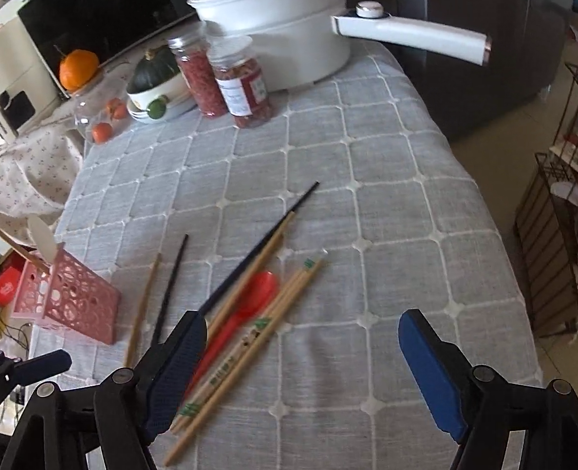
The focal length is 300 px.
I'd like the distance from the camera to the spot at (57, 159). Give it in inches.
about 20.9 inches

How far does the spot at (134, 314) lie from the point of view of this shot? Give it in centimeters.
about 28.1 centimeters

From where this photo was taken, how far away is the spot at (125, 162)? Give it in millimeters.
about 426 millimeters

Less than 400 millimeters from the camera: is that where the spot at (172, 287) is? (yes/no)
yes

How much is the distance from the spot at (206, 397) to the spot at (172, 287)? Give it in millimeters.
about 119 millimeters

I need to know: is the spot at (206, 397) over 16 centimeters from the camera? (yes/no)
yes

